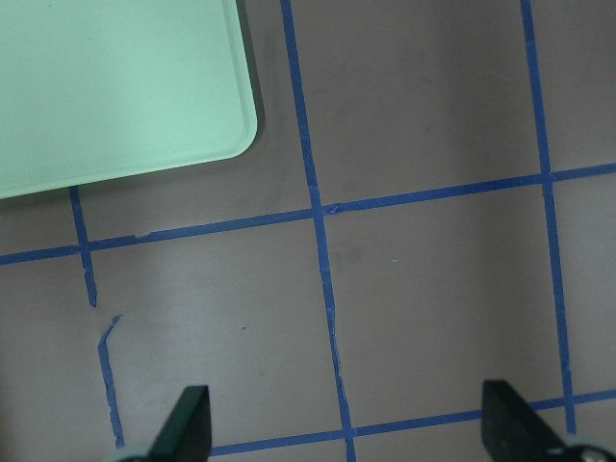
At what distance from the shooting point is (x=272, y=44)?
0.449 m

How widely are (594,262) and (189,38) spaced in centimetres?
47.8

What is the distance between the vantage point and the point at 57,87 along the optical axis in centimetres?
44.9

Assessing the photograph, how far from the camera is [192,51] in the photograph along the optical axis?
0.447 meters

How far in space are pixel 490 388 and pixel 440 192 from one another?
0.344 metres

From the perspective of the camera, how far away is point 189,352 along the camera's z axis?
0.476 metres

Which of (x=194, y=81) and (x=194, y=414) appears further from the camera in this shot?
(x=194, y=81)

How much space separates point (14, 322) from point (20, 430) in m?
0.120

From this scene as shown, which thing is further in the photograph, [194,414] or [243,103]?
[243,103]

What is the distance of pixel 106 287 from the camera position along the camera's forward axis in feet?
1.542

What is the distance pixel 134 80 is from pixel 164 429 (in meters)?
0.414

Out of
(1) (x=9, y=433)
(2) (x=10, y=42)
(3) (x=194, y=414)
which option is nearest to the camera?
(3) (x=194, y=414)

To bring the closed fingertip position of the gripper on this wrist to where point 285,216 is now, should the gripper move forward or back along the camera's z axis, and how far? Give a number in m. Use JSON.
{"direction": "forward", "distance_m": 0.304}

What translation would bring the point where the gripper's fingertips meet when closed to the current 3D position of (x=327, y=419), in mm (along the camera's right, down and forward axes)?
(8, 144, 323)

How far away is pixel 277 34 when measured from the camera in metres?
0.448

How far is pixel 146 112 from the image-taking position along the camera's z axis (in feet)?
1.485

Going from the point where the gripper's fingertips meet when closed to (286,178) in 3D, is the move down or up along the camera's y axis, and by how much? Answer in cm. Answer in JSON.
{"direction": "up", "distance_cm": 11.3}

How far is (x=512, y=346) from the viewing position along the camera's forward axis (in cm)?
47.7

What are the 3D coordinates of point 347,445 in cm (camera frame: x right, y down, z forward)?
(4.2, 23.2, 48.6)

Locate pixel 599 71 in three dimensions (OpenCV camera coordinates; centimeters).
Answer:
(29.5, -16.4, 45.2)

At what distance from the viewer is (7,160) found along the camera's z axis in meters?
0.455

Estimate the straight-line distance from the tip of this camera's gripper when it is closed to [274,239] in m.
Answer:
0.313

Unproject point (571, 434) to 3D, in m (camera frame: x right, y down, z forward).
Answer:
(0.287, 0.221, 0.486)

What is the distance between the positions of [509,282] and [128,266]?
40.1cm

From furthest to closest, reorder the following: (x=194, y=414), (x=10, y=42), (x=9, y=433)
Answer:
(x=9, y=433) > (x=10, y=42) > (x=194, y=414)

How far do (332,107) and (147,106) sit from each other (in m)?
0.187
